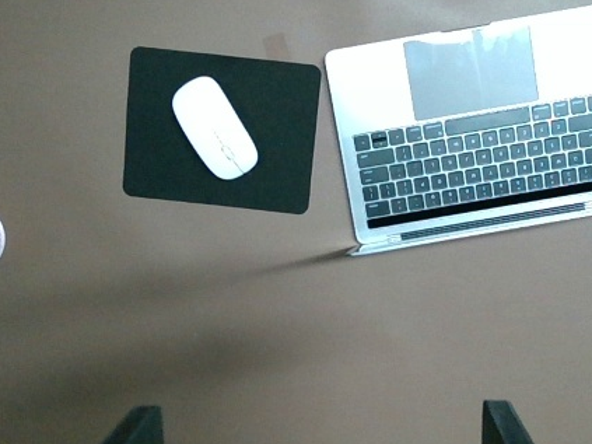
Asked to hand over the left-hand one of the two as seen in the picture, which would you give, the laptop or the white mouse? The white mouse
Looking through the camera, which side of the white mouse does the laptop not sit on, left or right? Left
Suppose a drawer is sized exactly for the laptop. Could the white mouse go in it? Yes
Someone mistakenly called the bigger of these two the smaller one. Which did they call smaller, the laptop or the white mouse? The laptop
